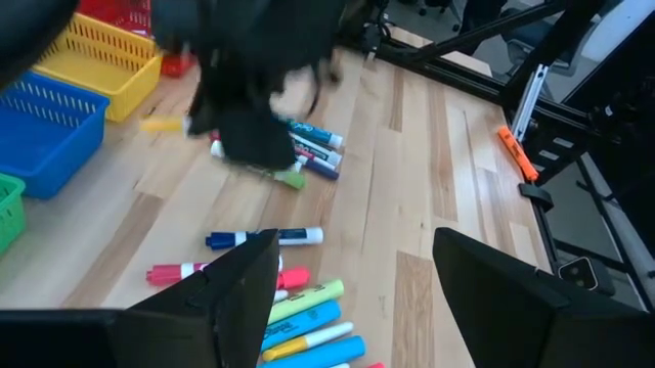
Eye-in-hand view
- Point x=508, y=348 is it farther from camera than point x=566, y=234?
- No.
- Point x=281, y=36 is it farther from camera than point x=411, y=134?
- No.
- Point x=242, y=335 is it farther from camera than point x=623, y=219?
- No.
- Point x=505, y=230 — depth? Spell it out.
- Forty-eight centimetres.
- How far is point x=623, y=219 away from point x=242, y=335? Spell it out.
- Two hundred seventy-nine centimetres.
- Between point x=566, y=234 and point x=281, y=36, what's the distance? Spell it out.
- Two hundred thirty-two centimetres.
- Between point x=505, y=230 and point x=411, y=134, how far is it? Spell it out.
- Twenty-one centimetres.
